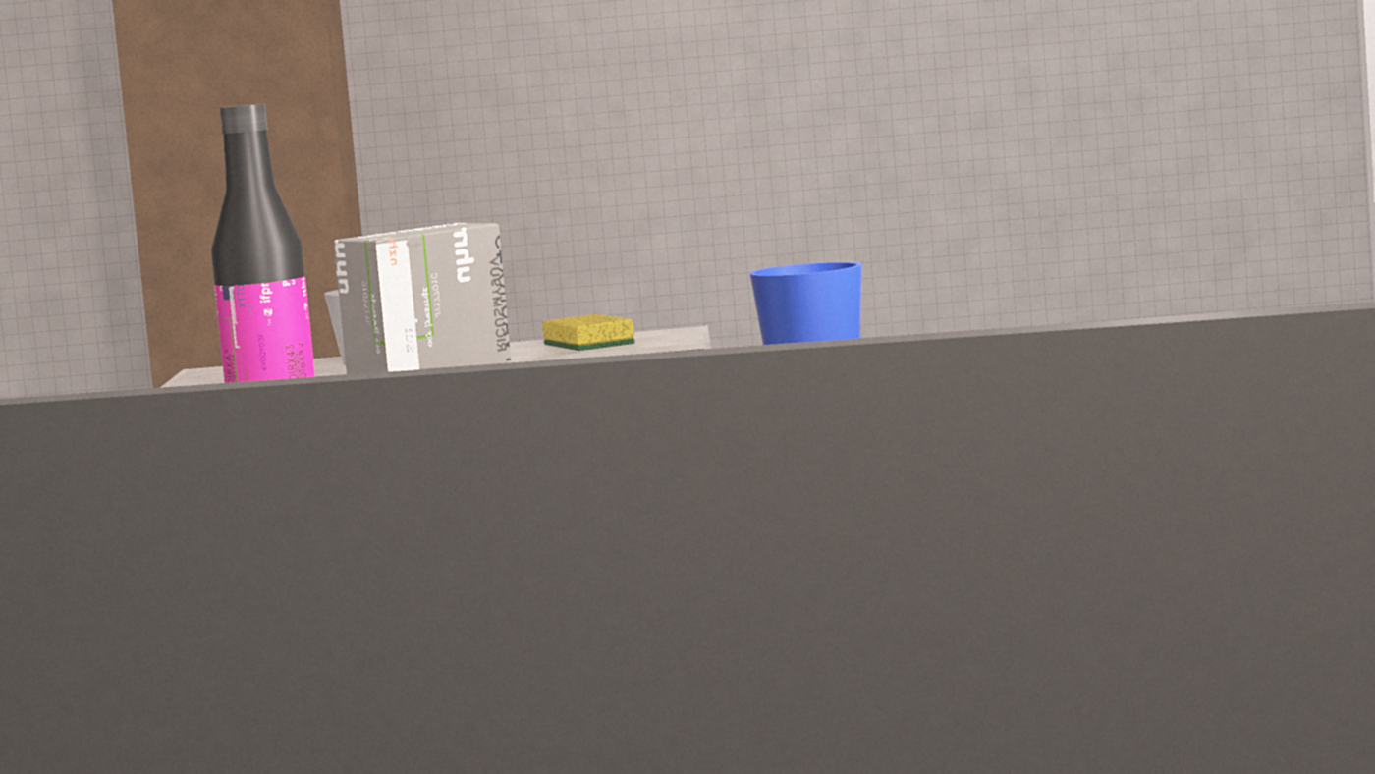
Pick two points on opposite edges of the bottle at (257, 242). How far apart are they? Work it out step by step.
Actual size ≈ 5.6 cm
Edges: (212, 247), (298, 238)
Apparent size = √((298 - 212)² + (247 - 238)²) = 86 px
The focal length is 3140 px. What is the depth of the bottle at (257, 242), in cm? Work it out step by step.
Distance from the camera = focal length × actual size / apparent size = 3140 × 5.6 / 86 = 204.5 cm
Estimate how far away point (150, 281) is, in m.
3.997
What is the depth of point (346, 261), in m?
1.584
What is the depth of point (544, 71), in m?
4.646
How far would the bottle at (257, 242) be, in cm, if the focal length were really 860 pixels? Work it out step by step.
Distance from the camera = focal length × actual size / apparent size = 860 × 5.6 / 86 = 56.0 cm
